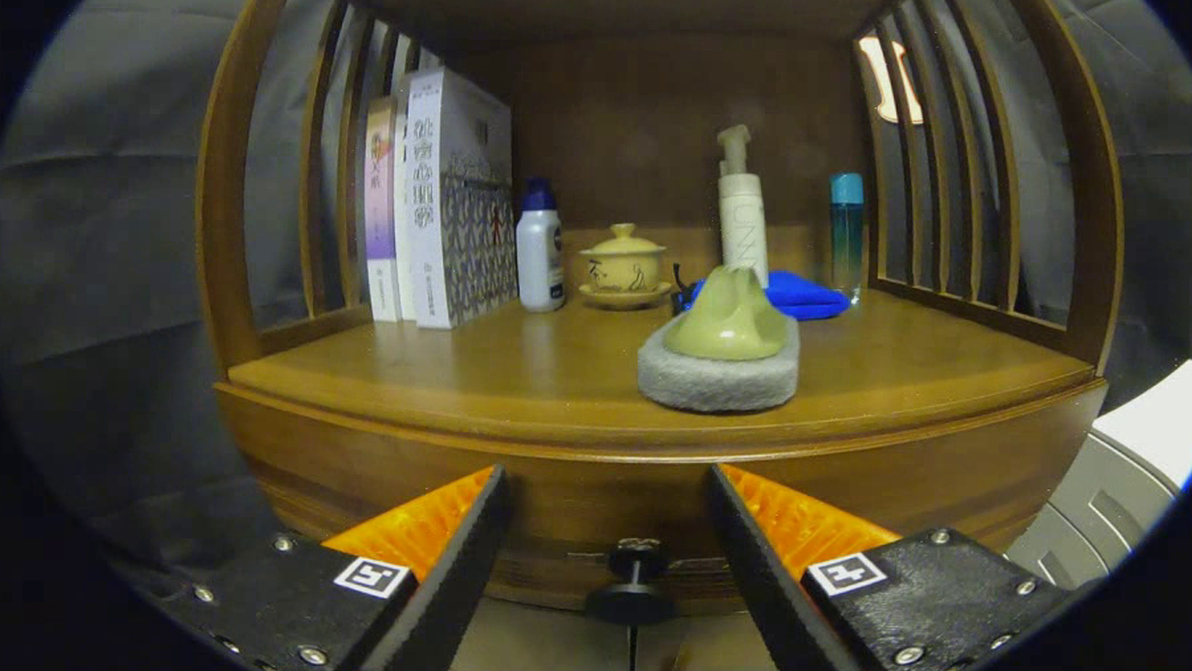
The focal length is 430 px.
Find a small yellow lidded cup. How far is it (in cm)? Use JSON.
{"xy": [623, 260], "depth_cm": 38.9}
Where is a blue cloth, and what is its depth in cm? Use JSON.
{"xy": [808, 295], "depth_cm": 33.6}
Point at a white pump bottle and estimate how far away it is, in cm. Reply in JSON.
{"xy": [741, 214], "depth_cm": 40.8}
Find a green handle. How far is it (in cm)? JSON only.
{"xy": [728, 320], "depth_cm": 18.8}
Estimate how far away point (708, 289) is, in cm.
20.6
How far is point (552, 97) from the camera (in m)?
0.49
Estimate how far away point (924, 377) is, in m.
0.17
